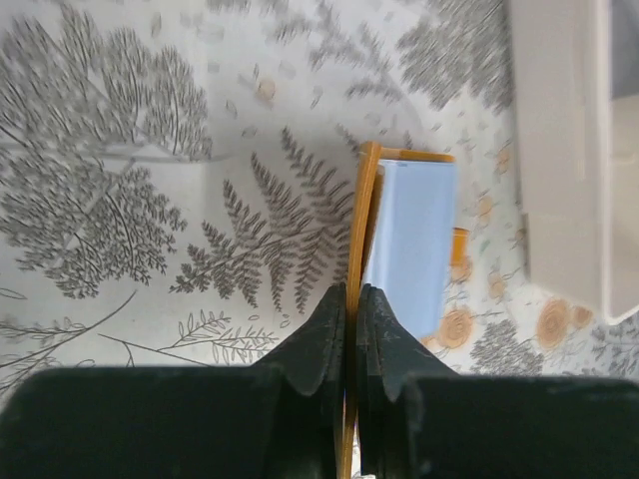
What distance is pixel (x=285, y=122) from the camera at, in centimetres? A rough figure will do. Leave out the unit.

21

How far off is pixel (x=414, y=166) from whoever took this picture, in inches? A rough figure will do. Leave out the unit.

8

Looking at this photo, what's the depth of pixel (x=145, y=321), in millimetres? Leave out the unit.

192

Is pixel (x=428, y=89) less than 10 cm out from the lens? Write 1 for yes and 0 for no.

0

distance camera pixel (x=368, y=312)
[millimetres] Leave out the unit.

113

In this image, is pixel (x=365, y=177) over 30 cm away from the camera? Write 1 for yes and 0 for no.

0

